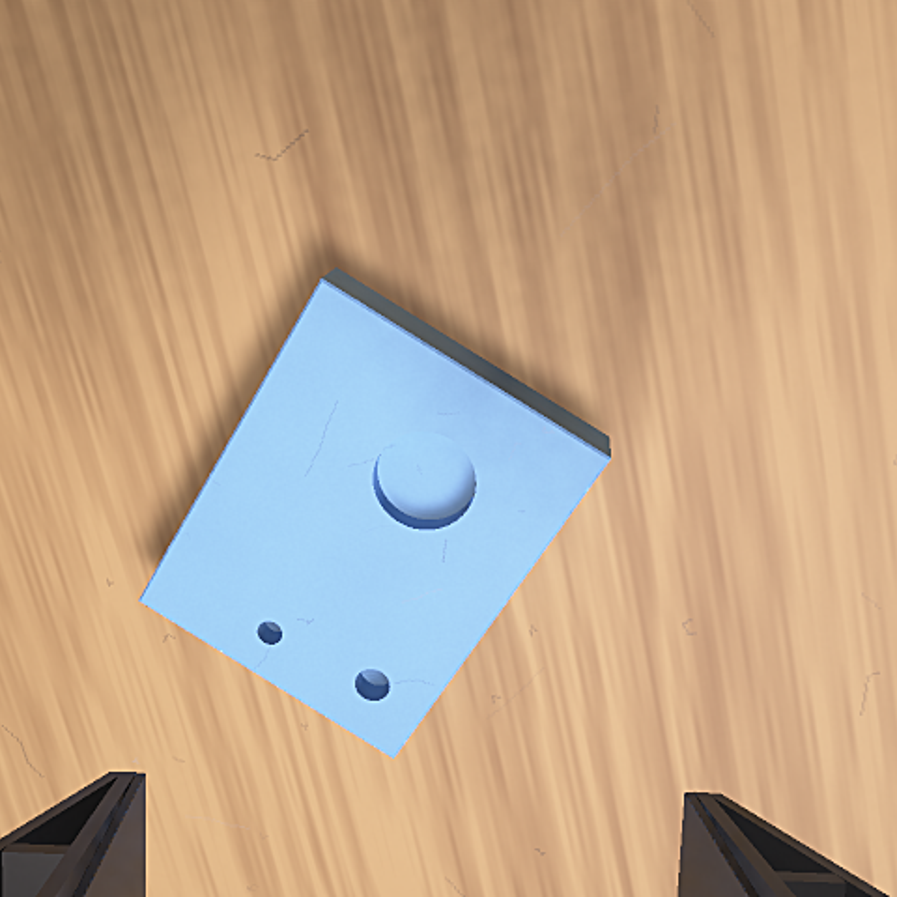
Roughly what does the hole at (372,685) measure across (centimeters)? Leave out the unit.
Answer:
0.8
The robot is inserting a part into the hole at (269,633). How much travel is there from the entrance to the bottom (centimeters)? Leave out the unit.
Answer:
0.6
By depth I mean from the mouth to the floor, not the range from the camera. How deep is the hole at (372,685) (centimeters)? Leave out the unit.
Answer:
0.7
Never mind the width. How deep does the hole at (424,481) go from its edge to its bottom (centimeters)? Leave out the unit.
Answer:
0.6
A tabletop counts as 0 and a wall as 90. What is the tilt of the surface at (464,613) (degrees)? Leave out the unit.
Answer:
0
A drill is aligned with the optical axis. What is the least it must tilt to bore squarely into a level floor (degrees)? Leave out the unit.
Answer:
19
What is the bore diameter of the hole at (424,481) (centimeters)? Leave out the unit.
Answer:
2.1
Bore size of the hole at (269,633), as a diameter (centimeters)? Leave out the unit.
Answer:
0.6
